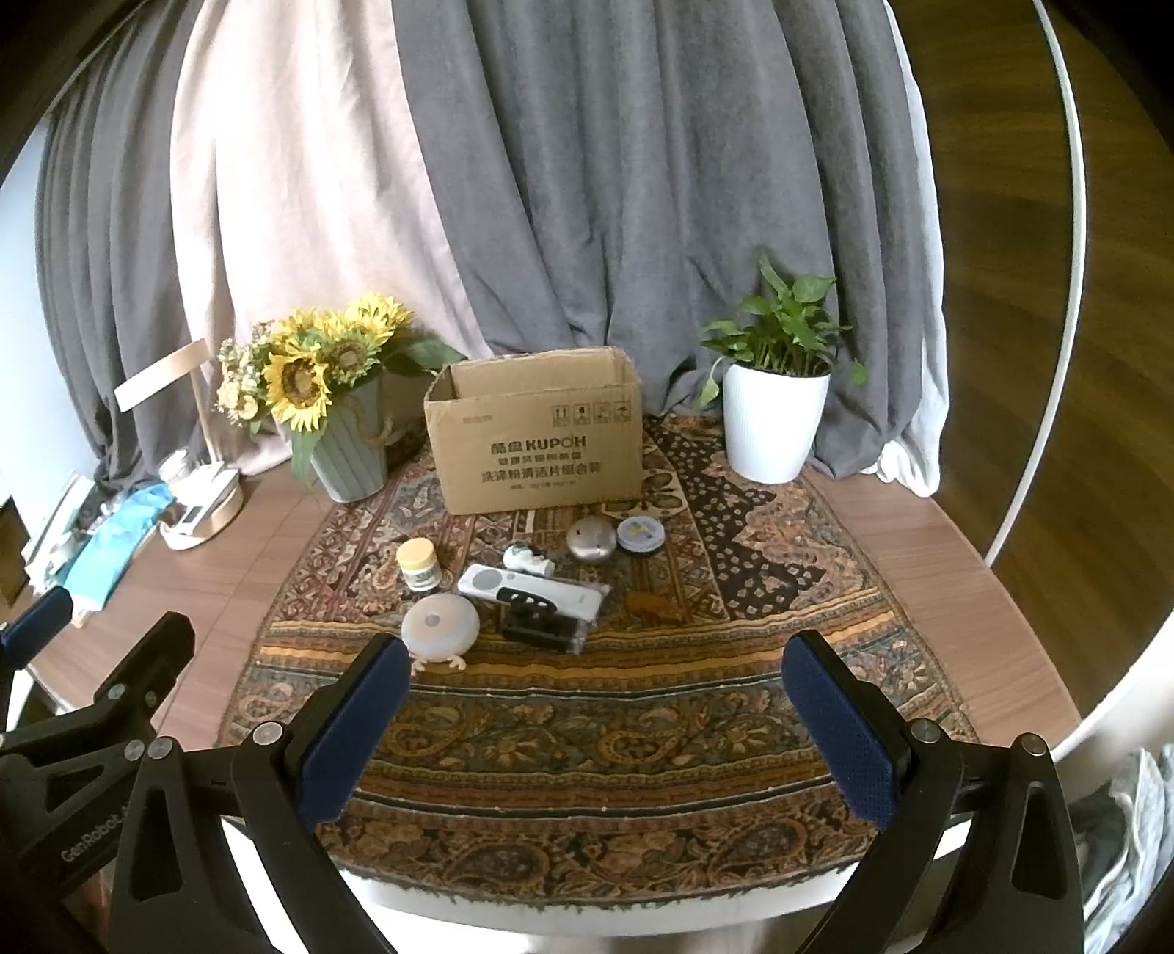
If the picture were reflected across its vertical centre line, is the white potted plant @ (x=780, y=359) then to the right or left of the ribbed pale-green vase? Answer: left
If x increases rightward in the image, is the image x of the ribbed pale-green vase minus the image x of the white potted plant positive or negative? Answer: negative
